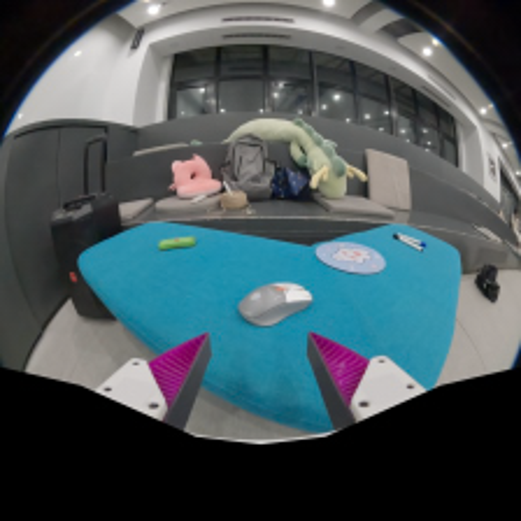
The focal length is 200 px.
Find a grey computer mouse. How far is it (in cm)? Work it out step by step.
Pixel: (270, 305)
Endpoints: (267, 287), (282, 318)
Span in pixels = sqrt((282 - 267)^2 + (318 - 287)^2) = 34 px
True span: about 5.6 cm
Distance = focal length * true span / span in pixels = 200 * 5.6 / 34 = 32.9 cm
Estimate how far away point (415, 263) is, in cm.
48.5
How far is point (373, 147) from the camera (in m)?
1.744
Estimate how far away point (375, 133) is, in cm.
167.3
